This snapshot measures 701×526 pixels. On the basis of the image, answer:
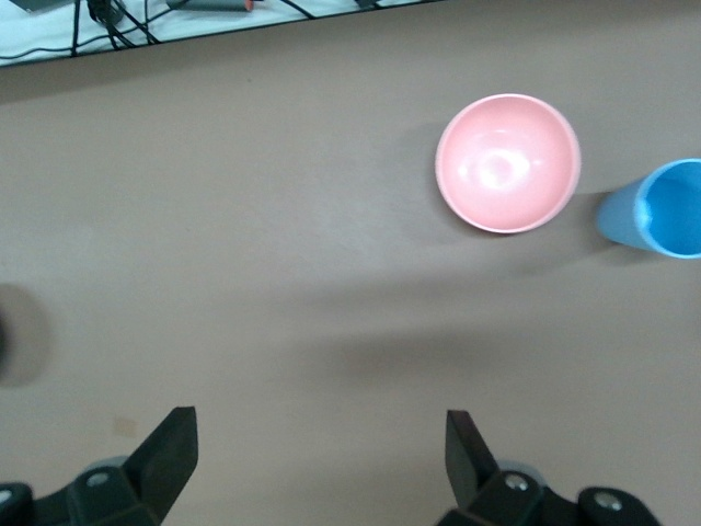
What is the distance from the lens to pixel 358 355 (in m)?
0.491

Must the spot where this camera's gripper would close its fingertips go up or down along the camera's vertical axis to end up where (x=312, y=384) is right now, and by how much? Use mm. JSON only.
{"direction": "down", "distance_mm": 80}

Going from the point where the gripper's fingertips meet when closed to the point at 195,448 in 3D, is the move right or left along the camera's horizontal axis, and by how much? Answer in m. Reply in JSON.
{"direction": "left", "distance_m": 0.046}

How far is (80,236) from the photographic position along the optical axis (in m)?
0.517

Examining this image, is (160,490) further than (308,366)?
No

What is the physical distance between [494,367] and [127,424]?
1.480 ft

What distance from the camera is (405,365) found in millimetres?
486

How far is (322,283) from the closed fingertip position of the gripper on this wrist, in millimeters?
330

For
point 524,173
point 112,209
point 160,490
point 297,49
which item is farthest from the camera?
point 112,209

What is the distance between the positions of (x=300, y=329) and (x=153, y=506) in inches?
14.99

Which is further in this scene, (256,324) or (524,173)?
(256,324)

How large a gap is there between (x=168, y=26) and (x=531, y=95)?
42.4 cm

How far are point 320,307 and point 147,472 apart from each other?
0.379m

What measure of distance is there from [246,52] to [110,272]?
12.23 inches

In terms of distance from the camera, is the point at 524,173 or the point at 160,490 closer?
the point at 160,490

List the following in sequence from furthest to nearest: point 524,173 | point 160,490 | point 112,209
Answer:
point 112,209
point 524,173
point 160,490

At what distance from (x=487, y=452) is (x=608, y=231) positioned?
1.299 ft

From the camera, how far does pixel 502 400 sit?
478mm

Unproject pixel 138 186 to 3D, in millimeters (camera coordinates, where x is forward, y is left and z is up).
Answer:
(506, 258, 94)

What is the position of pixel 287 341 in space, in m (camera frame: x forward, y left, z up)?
(0.498, 0.077, -0.090)

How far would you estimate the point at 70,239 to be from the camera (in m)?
0.519

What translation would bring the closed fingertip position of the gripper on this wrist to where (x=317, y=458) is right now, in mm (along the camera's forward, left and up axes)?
(338, 32, -171)

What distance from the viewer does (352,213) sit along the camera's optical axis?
483 millimetres

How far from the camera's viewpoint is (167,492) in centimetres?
12.6

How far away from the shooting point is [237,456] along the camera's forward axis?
512 mm

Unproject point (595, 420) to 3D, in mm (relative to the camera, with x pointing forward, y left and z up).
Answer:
(469, -270, -174)

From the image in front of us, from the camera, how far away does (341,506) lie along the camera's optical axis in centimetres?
50.3
